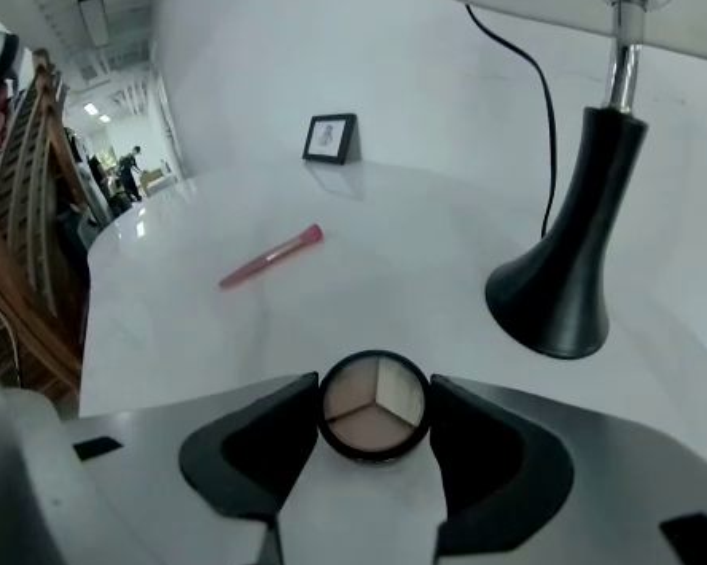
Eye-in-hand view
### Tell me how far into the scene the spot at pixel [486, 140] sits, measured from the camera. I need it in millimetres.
Roughly 292 millimetres.

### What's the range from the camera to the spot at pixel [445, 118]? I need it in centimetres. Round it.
Roughly 32 centimetres.

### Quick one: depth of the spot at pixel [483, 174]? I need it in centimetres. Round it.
Roughly 33 centimetres.

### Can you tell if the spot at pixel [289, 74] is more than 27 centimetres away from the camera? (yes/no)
Yes.

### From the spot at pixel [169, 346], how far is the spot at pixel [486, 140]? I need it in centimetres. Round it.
Roughly 50 centimetres.

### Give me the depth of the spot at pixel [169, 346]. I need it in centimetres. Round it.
Roughly 23 centimetres.

